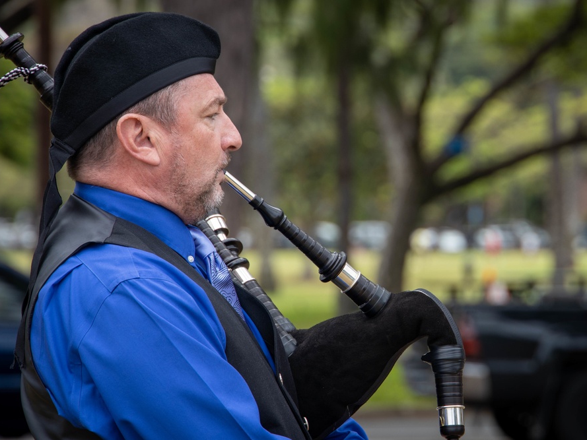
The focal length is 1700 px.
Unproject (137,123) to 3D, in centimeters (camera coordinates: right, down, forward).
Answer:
(-30, -19, 329)

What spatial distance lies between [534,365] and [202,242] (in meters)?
9.73

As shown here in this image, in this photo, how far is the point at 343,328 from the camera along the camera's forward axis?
395cm

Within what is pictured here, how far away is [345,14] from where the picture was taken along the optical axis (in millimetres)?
22075

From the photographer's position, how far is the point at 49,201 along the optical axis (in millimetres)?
3420

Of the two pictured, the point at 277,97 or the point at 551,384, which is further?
the point at 277,97

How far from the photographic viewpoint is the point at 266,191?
49348 millimetres

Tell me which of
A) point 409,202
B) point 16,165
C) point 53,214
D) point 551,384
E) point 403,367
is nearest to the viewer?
point 53,214

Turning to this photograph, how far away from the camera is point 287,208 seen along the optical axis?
6713cm

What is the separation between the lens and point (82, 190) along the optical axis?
134 inches

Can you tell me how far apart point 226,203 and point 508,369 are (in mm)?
2741

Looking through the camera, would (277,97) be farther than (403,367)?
Yes

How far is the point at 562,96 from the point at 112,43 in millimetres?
65525

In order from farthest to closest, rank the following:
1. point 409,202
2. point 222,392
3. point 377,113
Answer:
point 377,113 → point 409,202 → point 222,392

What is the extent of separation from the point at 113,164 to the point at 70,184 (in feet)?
97.3

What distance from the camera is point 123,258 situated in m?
3.04

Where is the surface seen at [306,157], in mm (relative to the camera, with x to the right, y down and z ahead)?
(457, -2262, 62061)

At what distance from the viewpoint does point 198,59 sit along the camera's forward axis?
340cm

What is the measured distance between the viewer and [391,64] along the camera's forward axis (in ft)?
79.2

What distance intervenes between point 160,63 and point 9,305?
9.96 m

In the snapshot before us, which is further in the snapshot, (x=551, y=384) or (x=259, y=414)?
(x=551, y=384)

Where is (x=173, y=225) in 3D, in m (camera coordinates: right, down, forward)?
(-0.24, 0.01, 3.43)

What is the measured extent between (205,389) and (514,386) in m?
10.6
